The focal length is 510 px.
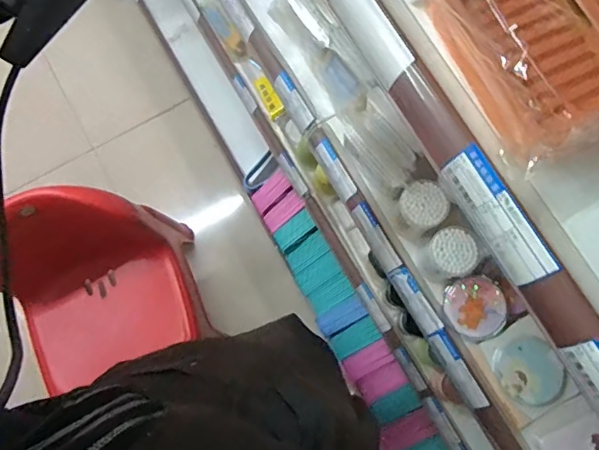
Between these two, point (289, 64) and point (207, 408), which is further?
point (289, 64)

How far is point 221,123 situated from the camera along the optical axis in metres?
1.434

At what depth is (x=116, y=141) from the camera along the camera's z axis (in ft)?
4.749

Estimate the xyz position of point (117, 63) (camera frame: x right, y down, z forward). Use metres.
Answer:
(-0.532, -0.472, 1.479)

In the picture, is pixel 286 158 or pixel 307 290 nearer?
pixel 286 158

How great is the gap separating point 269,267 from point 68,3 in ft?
3.744

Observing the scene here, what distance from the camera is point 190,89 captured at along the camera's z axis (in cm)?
141.6

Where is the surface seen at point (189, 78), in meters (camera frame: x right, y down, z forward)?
(-0.300, -0.400, 1.380)

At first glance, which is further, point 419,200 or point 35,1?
point 419,200

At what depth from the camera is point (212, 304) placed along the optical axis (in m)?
1.421

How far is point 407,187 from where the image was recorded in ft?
1.780

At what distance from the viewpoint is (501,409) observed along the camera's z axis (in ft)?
1.816

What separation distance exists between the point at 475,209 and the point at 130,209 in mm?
772

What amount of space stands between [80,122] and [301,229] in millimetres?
786

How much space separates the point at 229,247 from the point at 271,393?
0.998 m

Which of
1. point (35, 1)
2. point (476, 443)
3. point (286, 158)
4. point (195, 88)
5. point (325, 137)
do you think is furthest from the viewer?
point (195, 88)

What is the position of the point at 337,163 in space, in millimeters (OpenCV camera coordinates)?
(46, -76, 621)

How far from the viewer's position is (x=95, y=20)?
1.464m

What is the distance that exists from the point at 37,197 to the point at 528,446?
804 mm

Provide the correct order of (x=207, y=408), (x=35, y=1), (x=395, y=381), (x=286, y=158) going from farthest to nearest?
(x=395, y=381), (x=286, y=158), (x=207, y=408), (x=35, y=1)

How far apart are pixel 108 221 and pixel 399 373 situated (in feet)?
2.142

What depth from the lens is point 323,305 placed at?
1.092 m

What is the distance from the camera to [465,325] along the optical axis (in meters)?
0.567
